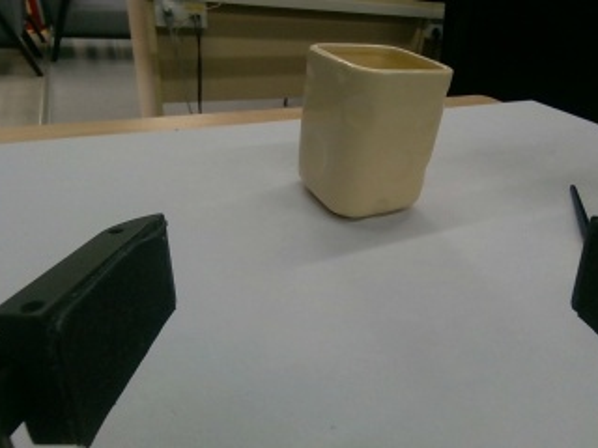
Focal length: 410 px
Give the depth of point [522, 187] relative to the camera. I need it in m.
Somewhere near 0.381 meters.
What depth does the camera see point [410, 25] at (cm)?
Around 181.5 centimeters.
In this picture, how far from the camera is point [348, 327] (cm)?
I'd estimate 21.9 centimeters.
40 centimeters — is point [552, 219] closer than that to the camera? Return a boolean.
true
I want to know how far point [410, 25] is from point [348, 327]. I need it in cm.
It's about 192.9 centimeters.
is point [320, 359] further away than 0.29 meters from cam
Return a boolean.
false
